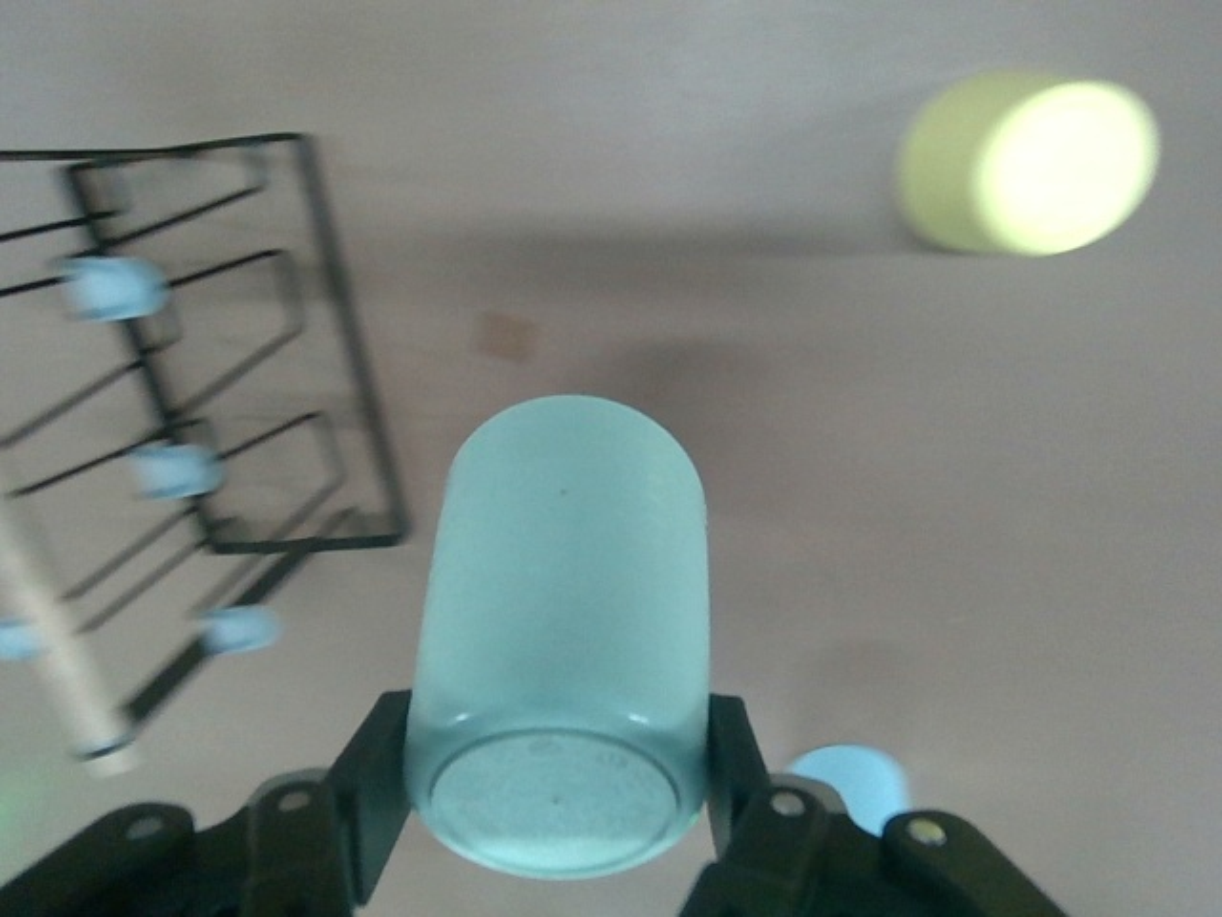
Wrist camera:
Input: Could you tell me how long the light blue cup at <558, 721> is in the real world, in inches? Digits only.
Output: 4.1
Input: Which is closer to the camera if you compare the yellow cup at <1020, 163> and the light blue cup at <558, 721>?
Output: light blue cup
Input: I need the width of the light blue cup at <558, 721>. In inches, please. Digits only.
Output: 2.3
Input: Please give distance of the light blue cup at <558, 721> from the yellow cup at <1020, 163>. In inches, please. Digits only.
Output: 9.8
